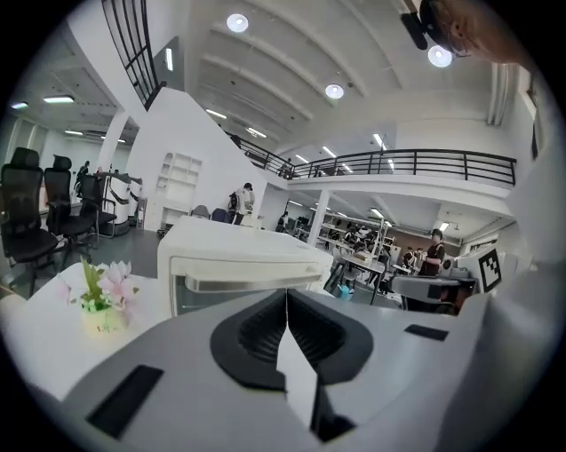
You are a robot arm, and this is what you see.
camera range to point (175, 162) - 255.6 cm
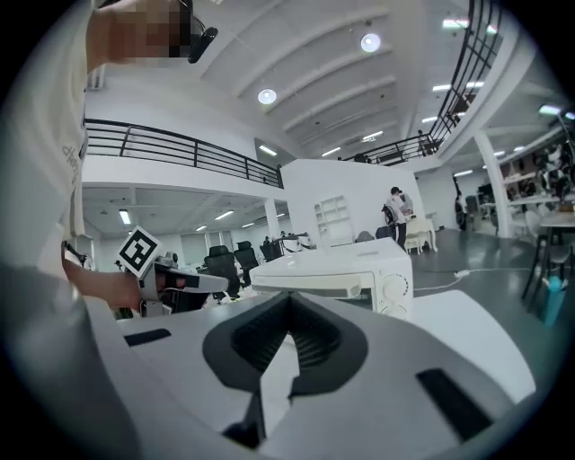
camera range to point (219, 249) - 219.1 cm
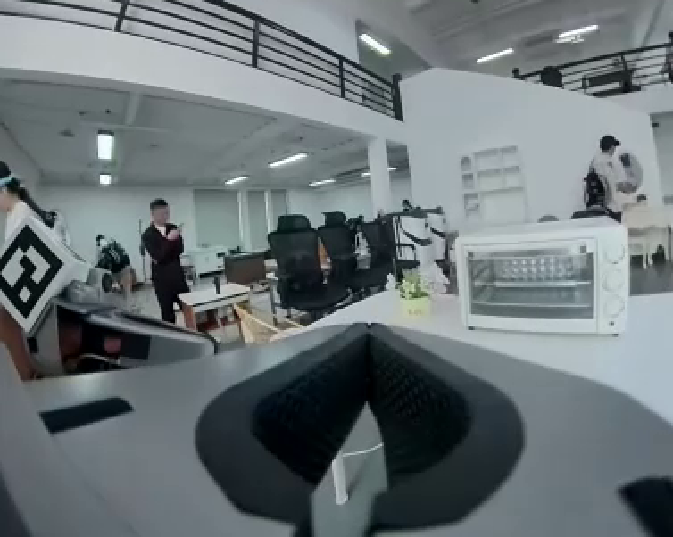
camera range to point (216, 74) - 208.0 cm
